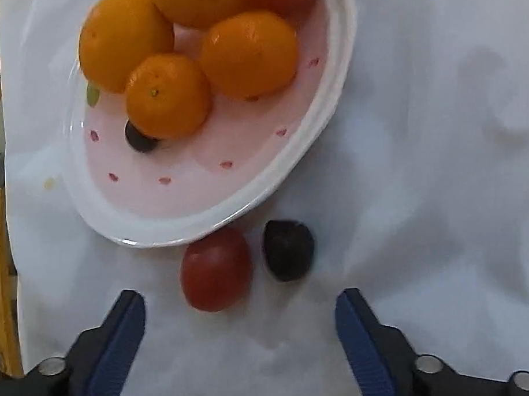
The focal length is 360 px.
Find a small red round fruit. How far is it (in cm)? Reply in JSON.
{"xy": [218, 270], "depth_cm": 14.5}
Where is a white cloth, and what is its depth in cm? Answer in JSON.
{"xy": [509, 176], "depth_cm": 9.8}
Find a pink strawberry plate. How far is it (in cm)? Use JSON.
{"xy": [172, 194], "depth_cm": 18.3}
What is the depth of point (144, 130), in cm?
17.2
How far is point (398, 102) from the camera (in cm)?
12.2
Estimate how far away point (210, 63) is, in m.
0.149
